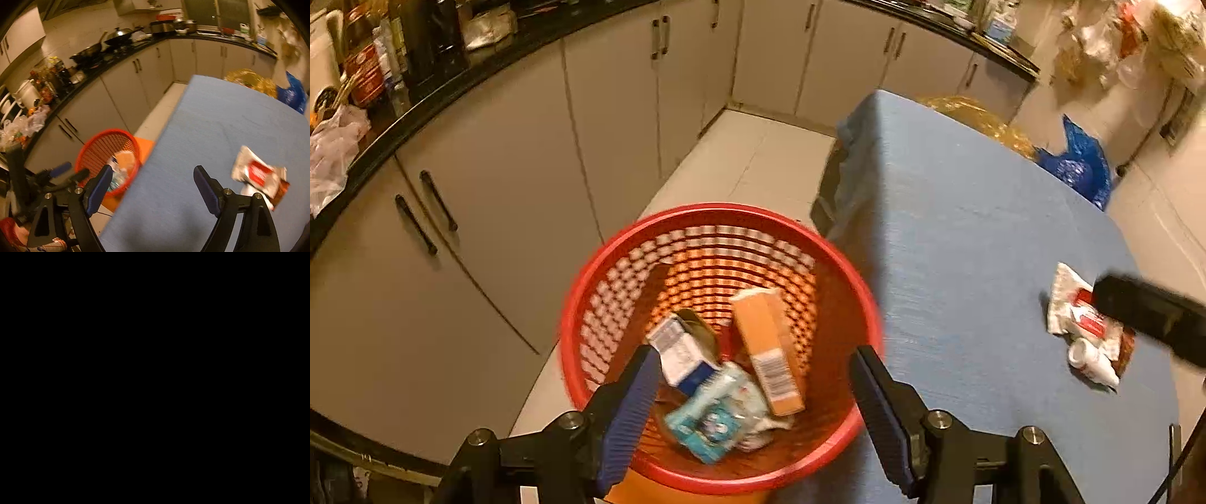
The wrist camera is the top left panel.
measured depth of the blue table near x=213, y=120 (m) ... 0.303
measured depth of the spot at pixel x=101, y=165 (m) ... 0.388
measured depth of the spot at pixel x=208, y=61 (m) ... 1.201
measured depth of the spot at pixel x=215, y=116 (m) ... 0.309
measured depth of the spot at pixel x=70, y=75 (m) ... 0.645
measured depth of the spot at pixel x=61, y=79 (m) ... 0.587
